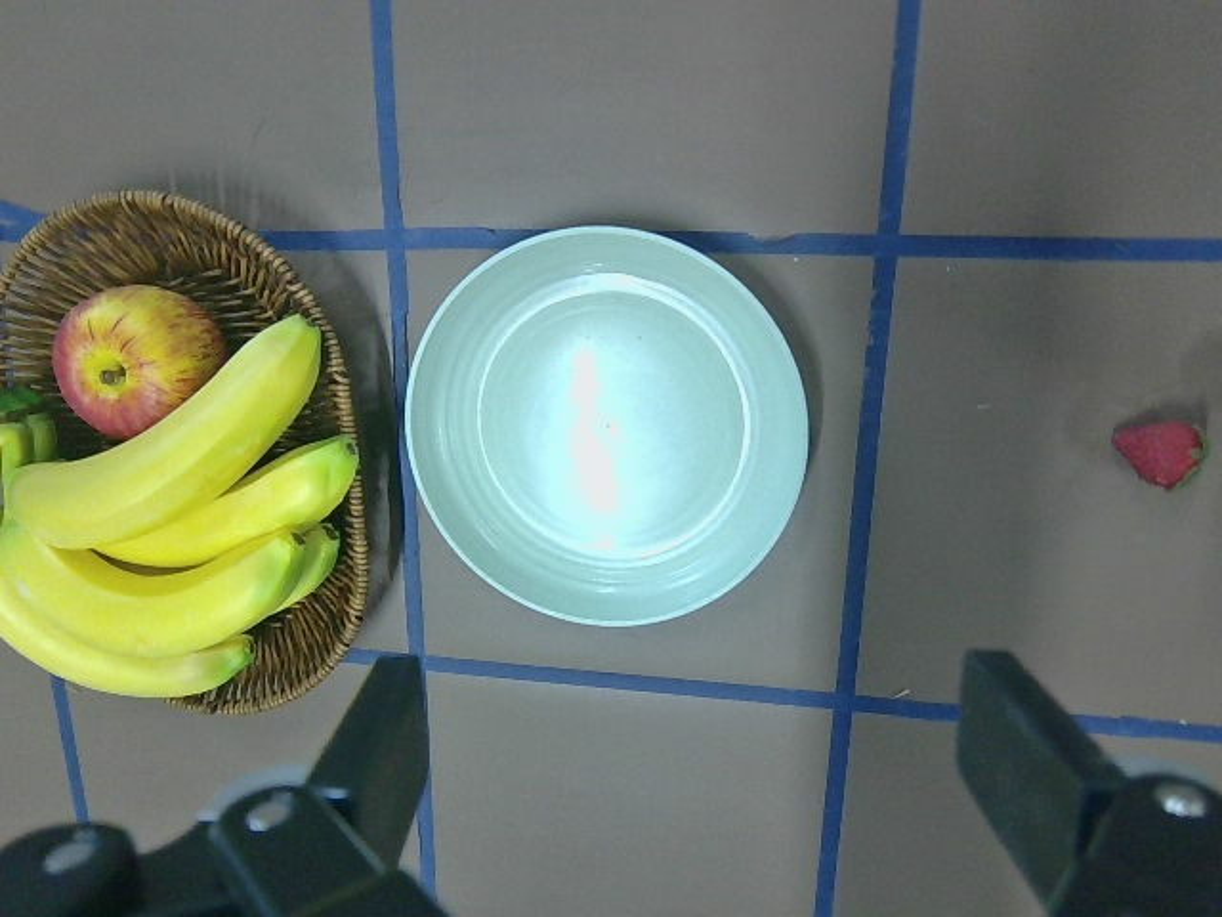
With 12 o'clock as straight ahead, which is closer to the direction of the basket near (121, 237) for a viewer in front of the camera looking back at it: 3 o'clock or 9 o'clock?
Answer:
3 o'clock
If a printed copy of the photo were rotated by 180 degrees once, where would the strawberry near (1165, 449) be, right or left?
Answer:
left
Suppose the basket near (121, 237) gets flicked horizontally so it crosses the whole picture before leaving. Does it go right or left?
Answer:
right
